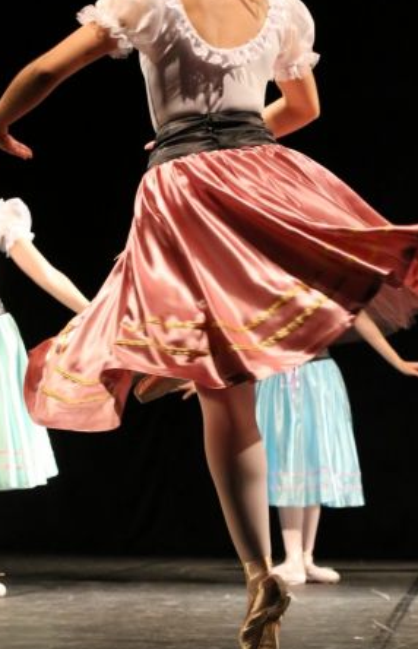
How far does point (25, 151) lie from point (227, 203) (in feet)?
1.28

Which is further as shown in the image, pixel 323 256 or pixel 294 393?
pixel 294 393

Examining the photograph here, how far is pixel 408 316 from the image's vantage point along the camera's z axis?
2596 millimetres

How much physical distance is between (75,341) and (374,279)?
0.51m

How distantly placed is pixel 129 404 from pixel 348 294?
13.2 feet

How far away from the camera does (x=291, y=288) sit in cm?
230

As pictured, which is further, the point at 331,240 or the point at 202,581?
the point at 202,581

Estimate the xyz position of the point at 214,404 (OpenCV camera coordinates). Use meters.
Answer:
(0.01, 0.13, 2.33)

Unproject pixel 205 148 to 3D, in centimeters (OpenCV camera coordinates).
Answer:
(-1, -30, 247)

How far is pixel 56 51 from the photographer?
7.90ft

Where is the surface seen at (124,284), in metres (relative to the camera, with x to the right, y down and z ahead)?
(-0.14, -0.07, 2.40)

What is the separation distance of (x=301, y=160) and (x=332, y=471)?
8.08 ft

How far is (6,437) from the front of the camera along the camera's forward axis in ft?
14.0

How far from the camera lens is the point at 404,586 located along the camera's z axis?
4.42 metres

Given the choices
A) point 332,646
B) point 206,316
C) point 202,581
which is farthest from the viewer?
point 202,581

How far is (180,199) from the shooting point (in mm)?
2391

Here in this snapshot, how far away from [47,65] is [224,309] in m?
0.52

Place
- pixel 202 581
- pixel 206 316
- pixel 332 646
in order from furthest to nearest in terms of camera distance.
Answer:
pixel 202 581, pixel 332 646, pixel 206 316

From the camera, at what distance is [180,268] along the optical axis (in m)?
2.37

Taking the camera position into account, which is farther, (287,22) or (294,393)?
(294,393)

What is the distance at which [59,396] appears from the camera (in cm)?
238

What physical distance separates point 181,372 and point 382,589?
226 centimetres

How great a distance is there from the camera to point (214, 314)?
2.27 metres
